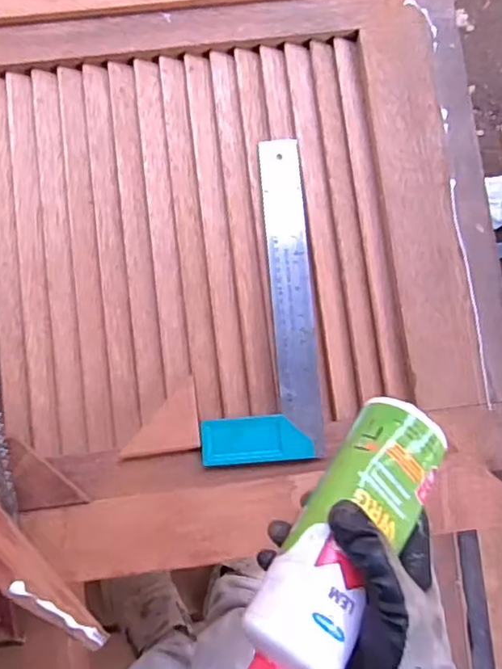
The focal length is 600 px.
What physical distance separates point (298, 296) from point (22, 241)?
0.271 meters

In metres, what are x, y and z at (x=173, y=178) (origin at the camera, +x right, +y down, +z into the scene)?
(-0.076, -0.153, 0.581)

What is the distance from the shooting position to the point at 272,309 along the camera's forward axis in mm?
566

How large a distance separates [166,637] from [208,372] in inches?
22.52

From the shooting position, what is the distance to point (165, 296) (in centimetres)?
57.5

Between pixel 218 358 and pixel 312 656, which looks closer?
pixel 312 656

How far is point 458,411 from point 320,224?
21.7 centimetres

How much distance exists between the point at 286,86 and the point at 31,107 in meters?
0.254

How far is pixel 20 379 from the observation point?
0.564 meters

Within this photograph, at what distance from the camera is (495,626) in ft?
4.315

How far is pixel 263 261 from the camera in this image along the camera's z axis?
575 mm

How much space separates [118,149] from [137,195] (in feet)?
0.165

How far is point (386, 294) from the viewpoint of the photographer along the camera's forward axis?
0.578 meters

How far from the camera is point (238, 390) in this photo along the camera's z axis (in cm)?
57.2

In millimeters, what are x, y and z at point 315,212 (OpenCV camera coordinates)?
(63, -119, 583)

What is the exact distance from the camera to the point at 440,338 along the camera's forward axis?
569 mm

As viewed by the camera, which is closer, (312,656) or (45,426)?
(312,656)

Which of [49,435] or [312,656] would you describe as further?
[49,435]

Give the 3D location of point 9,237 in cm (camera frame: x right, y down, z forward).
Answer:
(-23.3, -9.4, 57.2)

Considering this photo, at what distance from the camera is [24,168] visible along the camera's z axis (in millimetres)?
575

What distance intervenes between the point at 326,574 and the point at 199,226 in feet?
1.105
